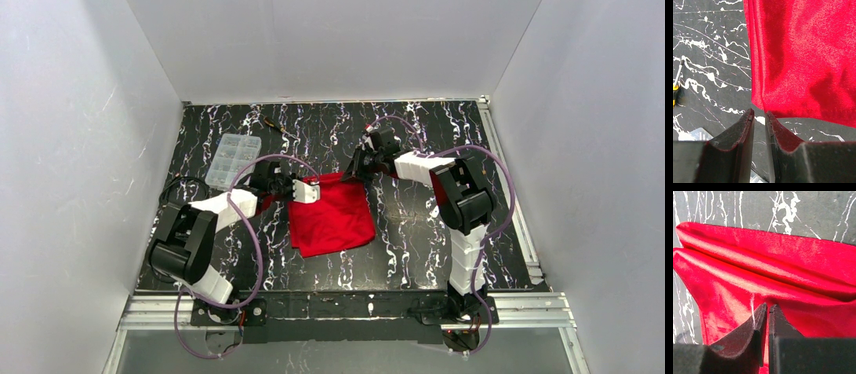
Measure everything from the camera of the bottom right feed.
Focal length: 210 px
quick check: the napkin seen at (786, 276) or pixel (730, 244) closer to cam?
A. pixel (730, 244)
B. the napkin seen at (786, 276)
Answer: B
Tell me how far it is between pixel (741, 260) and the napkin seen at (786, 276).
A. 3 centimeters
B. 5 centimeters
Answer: B
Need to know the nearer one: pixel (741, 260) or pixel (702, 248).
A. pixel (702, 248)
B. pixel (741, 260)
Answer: B
